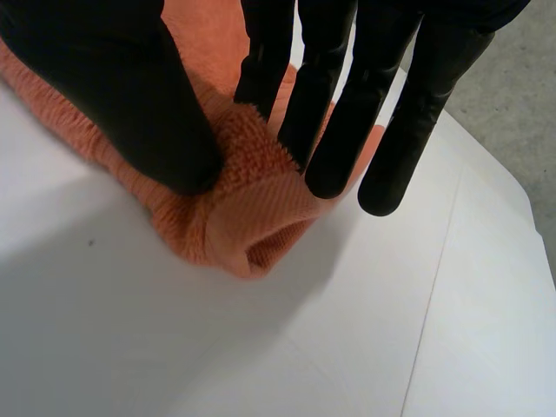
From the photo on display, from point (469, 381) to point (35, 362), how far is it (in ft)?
0.609

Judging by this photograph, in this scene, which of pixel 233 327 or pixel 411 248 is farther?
pixel 411 248

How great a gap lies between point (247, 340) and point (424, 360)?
0.095 meters

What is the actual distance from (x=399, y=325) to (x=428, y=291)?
0.042 metres

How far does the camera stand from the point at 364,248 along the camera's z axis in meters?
0.188

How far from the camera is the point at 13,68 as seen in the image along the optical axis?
12.5cm

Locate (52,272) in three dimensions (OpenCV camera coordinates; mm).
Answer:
(-65, 19, 99)

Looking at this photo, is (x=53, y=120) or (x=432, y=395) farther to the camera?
(x=432, y=395)

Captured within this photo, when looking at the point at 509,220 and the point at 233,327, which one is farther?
the point at 509,220

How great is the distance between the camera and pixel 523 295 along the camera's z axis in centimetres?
26.6

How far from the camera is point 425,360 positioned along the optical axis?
162mm

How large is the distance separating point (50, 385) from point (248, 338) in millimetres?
58

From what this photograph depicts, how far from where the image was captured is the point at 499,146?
0.533 m

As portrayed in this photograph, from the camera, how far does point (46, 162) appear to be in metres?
0.117

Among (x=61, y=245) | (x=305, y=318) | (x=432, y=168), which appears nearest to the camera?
(x=61, y=245)

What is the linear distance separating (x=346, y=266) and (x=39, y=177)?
134 mm

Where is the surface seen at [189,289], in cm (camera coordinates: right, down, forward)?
(-2.9, 2.9, 11.8)

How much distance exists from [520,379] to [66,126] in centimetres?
26.3

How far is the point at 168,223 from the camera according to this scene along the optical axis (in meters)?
0.118

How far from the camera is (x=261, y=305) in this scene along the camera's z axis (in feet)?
0.430

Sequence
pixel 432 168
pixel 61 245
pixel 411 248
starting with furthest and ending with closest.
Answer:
pixel 432 168 → pixel 411 248 → pixel 61 245

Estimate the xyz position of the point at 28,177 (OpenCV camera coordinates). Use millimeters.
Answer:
(-81, -9, 111)

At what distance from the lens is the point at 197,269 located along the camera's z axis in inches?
4.90
